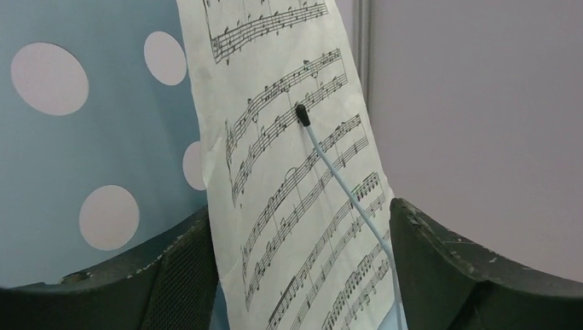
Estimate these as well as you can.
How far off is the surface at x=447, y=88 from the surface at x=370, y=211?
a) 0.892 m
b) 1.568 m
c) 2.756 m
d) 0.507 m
d

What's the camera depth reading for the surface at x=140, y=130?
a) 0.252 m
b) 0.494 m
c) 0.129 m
c

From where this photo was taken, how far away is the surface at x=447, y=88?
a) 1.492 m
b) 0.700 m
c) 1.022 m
b

